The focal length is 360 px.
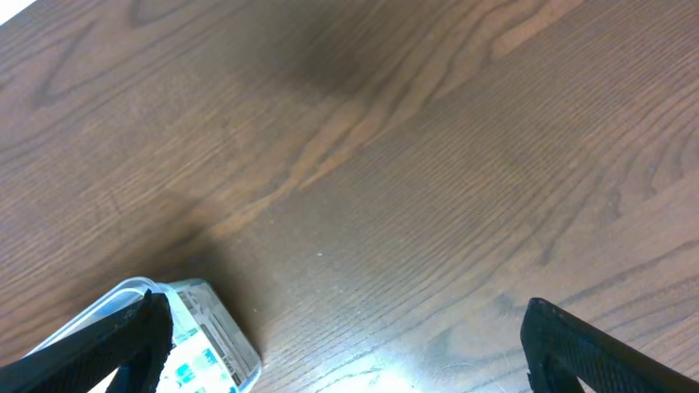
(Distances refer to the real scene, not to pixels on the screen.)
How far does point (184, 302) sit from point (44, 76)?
0.32m

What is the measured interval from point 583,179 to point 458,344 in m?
0.19

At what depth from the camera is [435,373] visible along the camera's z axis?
0.32m

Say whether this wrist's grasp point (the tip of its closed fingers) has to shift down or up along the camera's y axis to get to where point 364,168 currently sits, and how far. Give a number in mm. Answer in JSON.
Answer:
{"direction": "up", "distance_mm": 60}

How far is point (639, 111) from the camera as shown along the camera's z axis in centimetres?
31.6

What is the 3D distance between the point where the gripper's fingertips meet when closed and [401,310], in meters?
0.24

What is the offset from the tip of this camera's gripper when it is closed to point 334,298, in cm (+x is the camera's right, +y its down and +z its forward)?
(-1.1, 6.2, 23.5)

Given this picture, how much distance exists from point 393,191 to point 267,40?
0.658 feet

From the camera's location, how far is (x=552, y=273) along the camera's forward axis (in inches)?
12.26

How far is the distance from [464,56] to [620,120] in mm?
151

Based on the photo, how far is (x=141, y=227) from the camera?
14.05 inches

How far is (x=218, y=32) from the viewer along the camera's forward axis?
1.203 ft

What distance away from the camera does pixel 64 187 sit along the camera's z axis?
37.0 centimetres

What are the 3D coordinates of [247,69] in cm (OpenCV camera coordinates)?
(-10.1, -12.8, 36.0)

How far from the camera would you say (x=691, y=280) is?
299 mm

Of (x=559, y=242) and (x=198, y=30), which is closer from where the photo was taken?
(x=559, y=242)

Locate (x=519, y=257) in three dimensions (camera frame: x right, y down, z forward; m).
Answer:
(0.155, 0.056, 0.316)

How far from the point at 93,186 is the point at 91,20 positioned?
0.18m

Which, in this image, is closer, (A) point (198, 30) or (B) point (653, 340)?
(B) point (653, 340)

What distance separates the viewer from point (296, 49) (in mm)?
356

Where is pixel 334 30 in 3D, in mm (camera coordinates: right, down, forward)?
(-11, -165, 354)

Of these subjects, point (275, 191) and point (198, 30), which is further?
point (198, 30)

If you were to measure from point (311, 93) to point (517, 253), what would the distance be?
24.4 cm

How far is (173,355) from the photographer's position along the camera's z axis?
0.911 ft

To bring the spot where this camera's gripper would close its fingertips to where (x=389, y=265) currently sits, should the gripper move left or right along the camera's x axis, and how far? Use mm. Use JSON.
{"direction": "right", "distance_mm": 40}
